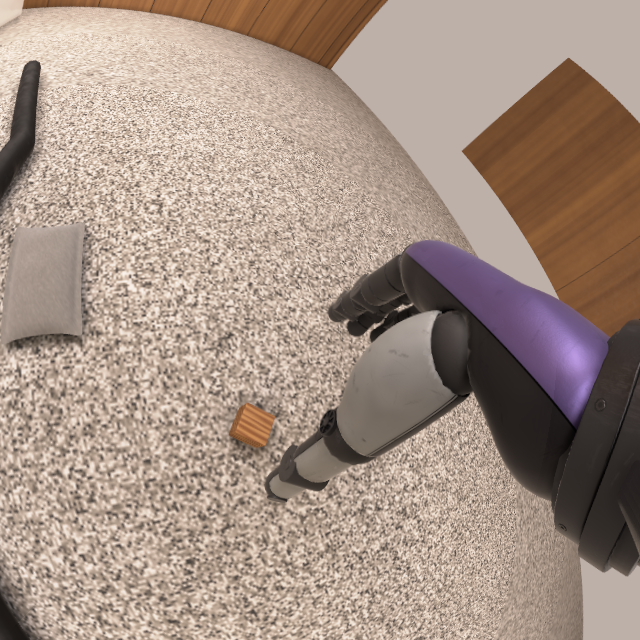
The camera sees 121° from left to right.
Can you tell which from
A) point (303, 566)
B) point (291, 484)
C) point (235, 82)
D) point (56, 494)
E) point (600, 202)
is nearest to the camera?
point (291, 484)

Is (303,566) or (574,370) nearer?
(574,370)

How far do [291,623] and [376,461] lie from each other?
0.349 meters

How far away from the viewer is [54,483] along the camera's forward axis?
0.245 meters

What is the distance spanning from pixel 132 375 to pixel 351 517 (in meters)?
0.434

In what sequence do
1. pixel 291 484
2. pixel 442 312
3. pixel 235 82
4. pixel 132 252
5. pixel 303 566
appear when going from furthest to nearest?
pixel 235 82, pixel 132 252, pixel 303 566, pixel 291 484, pixel 442 312

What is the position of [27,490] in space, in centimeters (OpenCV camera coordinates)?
(-38.0, 22.1, 21.5)

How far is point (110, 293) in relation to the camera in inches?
16.07

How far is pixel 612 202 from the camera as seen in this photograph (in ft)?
7.914

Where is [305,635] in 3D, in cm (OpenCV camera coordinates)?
(-2.4, 51.2, 30.0)

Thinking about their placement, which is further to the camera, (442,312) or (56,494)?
(56,494)

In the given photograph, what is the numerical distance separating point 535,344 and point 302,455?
0.511ft

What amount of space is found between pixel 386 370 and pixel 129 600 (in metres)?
0.456

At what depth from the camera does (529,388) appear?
0.249 ft

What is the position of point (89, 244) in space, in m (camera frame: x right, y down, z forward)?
(-0.405, -0.133, 0.414)

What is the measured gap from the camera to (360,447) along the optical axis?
15.0 centimetres

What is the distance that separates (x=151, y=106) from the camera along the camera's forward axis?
0.652 meters

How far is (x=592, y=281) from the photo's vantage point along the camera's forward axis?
111.36 inches

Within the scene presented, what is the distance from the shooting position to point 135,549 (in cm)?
26.6

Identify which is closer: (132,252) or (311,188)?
(132,252)

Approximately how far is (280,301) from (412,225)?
0.792 metres

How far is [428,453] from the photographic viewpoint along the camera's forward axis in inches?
24.81

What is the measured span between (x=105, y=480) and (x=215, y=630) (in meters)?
0.270
